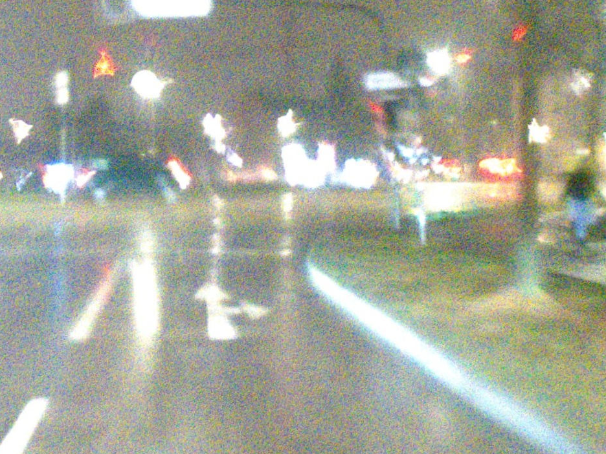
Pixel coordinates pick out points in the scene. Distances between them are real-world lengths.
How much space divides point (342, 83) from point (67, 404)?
2019 cm

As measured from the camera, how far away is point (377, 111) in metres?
26.4

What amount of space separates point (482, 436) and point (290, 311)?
5438 millimetres

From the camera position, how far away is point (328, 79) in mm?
26546

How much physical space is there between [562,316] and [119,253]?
10.9 m

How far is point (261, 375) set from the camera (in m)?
8.27

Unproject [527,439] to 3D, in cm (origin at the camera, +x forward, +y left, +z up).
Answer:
(647, -133, -121)

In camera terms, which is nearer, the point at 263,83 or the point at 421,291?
the point at 421,291

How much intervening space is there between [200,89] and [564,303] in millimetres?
16717

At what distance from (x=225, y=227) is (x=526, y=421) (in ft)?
66.5

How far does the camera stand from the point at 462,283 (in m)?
12.9

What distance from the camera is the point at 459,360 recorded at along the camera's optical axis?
827 centimetres

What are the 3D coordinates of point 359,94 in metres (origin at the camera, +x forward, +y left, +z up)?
(26.42, -1.42, 3.18)

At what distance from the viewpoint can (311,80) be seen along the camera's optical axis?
1032 inches

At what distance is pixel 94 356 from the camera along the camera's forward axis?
892 cm

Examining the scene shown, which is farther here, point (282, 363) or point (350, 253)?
point (350, 253)

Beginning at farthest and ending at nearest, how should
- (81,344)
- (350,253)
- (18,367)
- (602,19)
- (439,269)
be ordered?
1. (602,19)
2. (350,253)
3. (439,269)
4. (81,344)
5. (18,367)

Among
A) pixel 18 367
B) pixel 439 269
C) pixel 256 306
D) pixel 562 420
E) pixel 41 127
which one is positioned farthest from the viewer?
pixel 41 127

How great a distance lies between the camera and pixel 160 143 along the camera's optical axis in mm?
26026

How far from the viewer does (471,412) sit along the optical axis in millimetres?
7130

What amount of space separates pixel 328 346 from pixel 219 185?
17.0 metres

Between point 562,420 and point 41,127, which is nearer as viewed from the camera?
point 562,420

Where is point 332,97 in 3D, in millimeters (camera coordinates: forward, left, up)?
(26387, -731, 3095)
